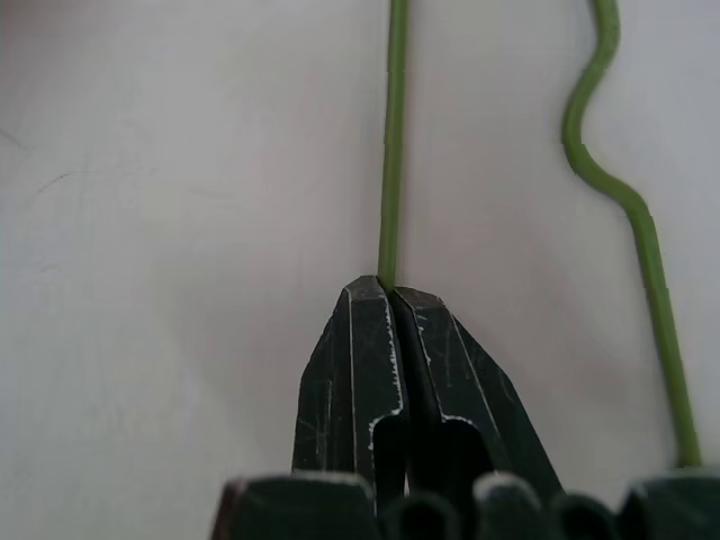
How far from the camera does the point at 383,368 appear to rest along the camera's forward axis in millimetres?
65

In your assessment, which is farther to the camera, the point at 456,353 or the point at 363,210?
the point at 363,210

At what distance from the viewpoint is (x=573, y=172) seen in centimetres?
10.0

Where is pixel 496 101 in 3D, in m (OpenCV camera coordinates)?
(0.033, -0.037, 0.101)

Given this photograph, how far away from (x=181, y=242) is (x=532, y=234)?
81 mm

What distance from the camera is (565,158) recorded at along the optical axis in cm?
10.1

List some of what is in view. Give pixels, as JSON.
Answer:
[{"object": "wire hanger", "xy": [393, 135]}]

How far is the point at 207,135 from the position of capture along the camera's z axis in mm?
105

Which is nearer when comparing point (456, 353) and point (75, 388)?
point (456, 353)

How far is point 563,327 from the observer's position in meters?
0.10

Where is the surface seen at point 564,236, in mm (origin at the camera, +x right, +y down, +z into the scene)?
(48, -6, 99)

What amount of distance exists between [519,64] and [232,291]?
0.09m

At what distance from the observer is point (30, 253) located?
105 millimetres

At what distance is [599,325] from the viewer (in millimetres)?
97

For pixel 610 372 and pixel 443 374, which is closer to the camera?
pixel 443 374

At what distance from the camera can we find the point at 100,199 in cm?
10.6

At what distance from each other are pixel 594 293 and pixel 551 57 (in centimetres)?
5.5

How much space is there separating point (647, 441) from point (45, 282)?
14.1 cm
